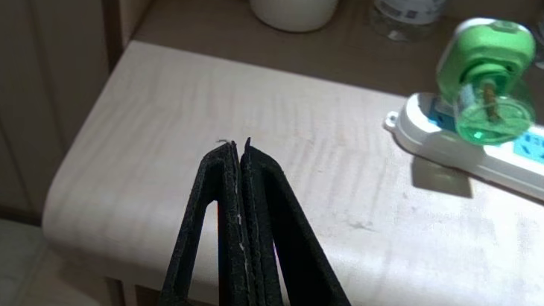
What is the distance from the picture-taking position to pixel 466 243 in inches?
14.99

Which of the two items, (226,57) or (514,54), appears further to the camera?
(226,57)

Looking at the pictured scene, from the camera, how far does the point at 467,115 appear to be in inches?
13.77

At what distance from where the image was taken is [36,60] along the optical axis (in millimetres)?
754

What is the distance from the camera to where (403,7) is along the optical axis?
1.637 ft

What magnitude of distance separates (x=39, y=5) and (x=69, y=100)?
0.190 metres

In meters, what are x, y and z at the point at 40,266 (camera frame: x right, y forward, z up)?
(-0.555, 1.093, -0.274)

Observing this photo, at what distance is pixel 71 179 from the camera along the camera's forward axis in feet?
1.176

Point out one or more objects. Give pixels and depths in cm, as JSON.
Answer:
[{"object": "white power strip", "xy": [530, 163], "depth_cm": 40.1}]

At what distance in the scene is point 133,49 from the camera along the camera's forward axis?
0.461m

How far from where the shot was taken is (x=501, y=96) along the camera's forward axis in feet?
1.190

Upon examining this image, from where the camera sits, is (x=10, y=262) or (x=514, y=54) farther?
(x=10, y=262)

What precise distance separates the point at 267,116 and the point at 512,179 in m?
0.197

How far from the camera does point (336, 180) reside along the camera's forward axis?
0.402m

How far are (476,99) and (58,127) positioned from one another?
2.464 ft

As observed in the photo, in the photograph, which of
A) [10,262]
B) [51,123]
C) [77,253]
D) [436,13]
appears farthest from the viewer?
[10,262]

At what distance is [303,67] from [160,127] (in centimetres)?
15.8

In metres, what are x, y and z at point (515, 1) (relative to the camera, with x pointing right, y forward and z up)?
(0.247, 0.555, 0.155)
